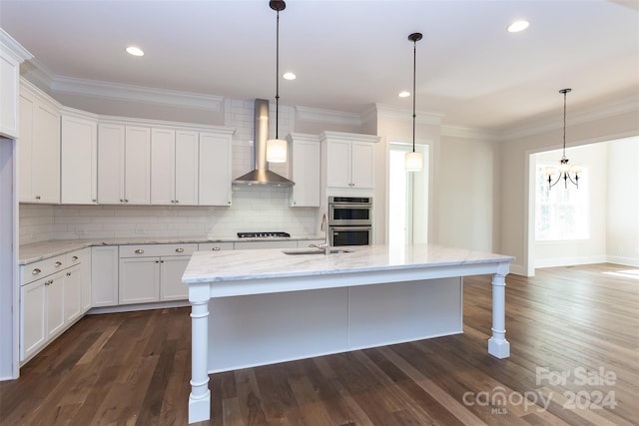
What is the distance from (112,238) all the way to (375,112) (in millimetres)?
4176

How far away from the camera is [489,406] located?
2.12 m

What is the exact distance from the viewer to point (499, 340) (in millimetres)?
2832

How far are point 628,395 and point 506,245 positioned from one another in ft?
15.6

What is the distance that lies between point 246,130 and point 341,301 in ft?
10.4

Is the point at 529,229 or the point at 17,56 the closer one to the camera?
the point at 17,56

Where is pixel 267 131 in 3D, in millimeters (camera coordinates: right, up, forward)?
(-784, 1225, 4727)

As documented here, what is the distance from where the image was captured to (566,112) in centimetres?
528

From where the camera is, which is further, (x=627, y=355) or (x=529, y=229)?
(x=529, y=229)

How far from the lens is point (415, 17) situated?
105 inches

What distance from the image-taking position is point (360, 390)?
7.55 ft

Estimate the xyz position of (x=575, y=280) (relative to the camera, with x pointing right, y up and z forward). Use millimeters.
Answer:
(4732, -1255, 5836)

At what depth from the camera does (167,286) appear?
13.3 feet

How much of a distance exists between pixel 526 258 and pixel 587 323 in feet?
9.06

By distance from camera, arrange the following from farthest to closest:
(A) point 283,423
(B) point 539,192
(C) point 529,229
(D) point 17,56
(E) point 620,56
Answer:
(B) point 539,192
(C) point 529,229
(E) point 620,56
(D) point 17,56
(A) point 283,423

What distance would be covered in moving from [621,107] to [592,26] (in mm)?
2859

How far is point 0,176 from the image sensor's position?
235 cm

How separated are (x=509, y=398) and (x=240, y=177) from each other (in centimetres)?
387

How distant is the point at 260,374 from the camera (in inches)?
98.4

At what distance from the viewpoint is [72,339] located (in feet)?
10.3

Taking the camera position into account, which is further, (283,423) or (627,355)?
(627,355)

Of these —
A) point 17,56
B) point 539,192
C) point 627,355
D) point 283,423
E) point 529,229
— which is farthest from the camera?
point 539,192

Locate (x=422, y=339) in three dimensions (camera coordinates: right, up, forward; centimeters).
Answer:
(105, -129, 320)
